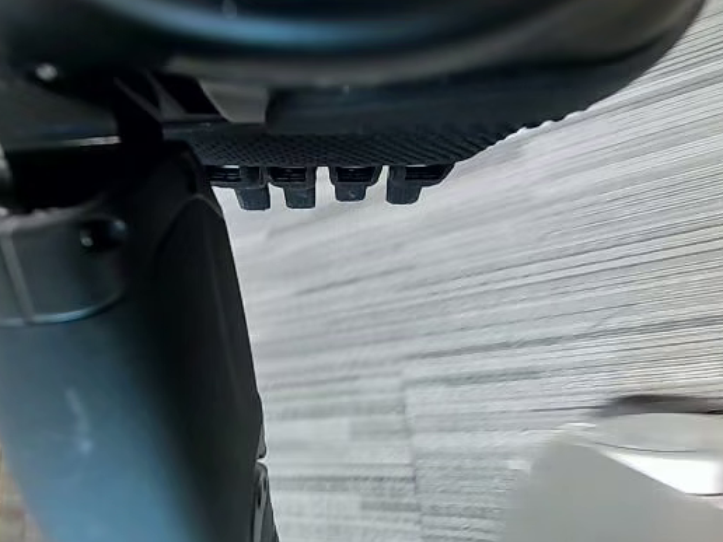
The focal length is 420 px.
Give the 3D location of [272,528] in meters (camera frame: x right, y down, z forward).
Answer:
(-0.019, 0.056, 0.087)

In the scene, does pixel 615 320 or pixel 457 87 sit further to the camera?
pixel 615 320

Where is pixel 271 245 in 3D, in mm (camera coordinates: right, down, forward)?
(-163, -45, 754)

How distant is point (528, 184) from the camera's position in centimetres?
58.2

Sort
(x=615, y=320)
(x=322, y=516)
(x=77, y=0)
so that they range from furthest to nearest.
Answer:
(x=322, y=516)
(x=615, y=320)
(x=77, y=0)

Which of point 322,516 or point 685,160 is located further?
point 322,516

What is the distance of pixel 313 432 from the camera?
0.640 meters

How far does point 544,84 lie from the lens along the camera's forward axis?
55 millimetres

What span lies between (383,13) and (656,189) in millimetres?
590

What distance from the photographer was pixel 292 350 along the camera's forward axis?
68.7cm

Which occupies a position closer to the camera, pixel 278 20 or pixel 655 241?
pixel 278 20

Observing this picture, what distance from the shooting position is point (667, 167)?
0.519 metres

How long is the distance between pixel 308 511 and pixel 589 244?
1.767ft

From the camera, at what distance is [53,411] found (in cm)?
4.7

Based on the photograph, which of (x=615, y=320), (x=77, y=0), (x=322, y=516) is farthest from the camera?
(x=322, y=516)

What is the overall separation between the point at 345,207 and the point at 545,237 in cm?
30.3

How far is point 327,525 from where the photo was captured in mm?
600

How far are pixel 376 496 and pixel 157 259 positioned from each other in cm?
62.1

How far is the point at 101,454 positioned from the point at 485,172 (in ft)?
2.028

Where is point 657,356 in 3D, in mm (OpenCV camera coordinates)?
(327, 96, 485)

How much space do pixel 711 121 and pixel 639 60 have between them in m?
0.592

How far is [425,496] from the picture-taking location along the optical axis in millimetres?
555

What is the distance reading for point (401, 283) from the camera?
2.065 ft
